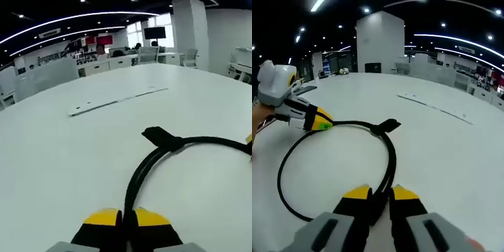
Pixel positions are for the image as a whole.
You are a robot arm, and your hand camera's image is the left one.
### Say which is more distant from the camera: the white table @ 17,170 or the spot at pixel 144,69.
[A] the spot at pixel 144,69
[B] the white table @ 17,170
A

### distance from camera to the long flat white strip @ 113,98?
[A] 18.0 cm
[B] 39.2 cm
B

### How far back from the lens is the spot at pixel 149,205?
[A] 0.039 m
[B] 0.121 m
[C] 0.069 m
B

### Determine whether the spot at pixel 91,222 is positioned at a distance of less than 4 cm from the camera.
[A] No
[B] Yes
A

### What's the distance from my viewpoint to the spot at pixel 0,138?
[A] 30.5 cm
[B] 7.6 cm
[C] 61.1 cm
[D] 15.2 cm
A

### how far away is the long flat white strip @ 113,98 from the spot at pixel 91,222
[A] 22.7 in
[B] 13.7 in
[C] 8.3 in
B

